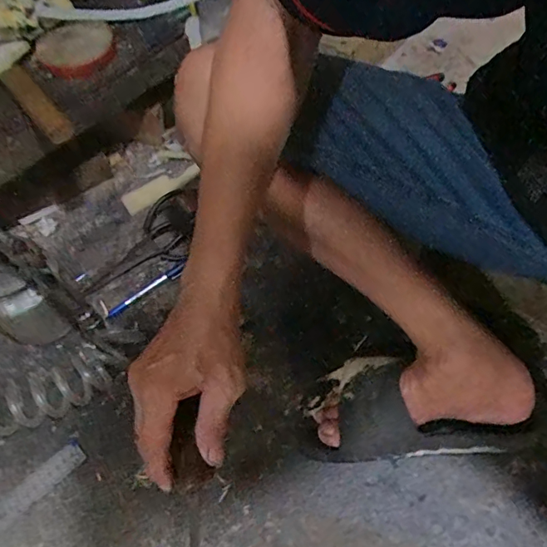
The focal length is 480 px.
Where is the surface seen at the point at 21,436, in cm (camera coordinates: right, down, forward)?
(-29.4, 18.9, 56.2)

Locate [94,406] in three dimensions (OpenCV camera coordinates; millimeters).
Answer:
(-219, 163, 591)

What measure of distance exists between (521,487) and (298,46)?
0.506 meters

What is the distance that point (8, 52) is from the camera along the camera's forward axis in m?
0.659

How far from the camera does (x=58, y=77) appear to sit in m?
0.627

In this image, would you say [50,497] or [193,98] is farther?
[50,497]

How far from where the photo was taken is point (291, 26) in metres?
0.335

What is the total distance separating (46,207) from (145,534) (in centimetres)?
49.4

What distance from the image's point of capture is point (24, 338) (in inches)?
25.60

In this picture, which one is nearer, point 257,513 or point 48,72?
point 257,513

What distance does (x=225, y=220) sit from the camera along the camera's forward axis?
0.359 meters

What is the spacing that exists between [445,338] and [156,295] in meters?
0.392

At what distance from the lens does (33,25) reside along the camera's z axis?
0.647 metres

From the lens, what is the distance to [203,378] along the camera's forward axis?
343 mm

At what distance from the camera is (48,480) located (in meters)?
0.553

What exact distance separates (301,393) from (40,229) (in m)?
0.473

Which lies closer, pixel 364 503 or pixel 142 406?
pixel 142 406

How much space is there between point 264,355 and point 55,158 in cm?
41.8

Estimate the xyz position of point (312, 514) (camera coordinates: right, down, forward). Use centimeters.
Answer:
(4.2, 26.2, 52.4)

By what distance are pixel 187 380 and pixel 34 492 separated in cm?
34.1

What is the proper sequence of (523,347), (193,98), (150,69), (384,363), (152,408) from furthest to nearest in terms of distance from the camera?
(150,69) → (523,347) → (384,363) → (193,98) → (152,408)

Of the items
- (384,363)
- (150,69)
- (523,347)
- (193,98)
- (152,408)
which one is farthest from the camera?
(150,69)

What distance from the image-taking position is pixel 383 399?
515mm
